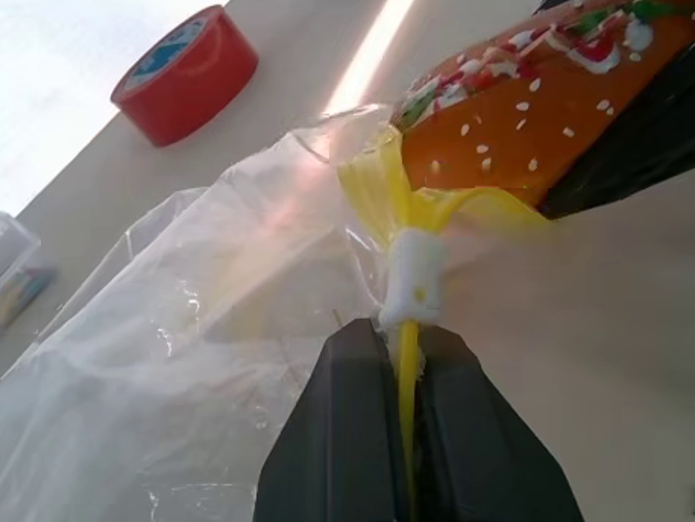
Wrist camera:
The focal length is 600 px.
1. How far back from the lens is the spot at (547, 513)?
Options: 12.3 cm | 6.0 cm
6.0 cm
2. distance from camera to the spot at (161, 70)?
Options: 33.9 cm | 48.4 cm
48.4 cm
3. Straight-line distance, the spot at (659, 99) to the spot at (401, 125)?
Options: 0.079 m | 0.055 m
0.055 m
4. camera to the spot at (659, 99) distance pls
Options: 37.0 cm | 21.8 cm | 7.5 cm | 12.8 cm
12.8 cm
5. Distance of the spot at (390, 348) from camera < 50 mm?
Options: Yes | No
No
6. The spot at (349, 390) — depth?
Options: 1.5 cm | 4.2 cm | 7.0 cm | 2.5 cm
7.0 cm
